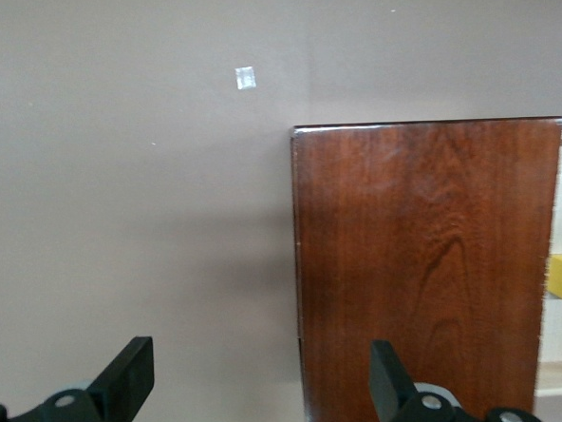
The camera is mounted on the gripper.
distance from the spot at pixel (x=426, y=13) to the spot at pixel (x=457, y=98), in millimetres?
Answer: 127mm
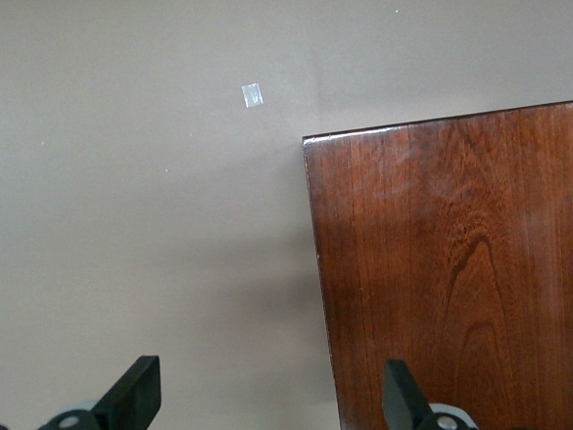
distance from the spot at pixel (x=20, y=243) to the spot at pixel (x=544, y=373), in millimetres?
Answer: 714mm
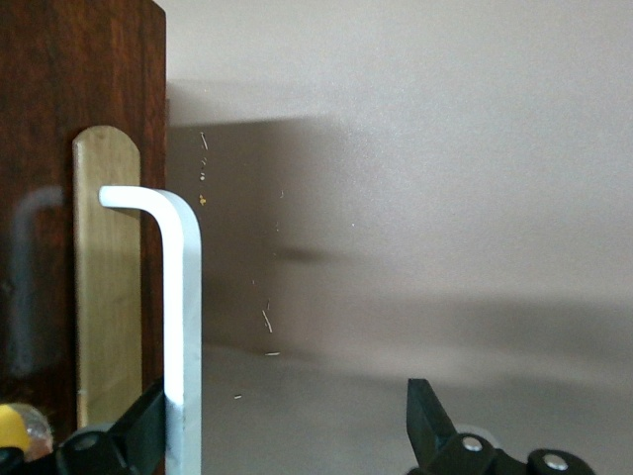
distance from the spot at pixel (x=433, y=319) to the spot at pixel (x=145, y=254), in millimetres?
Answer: 177mm
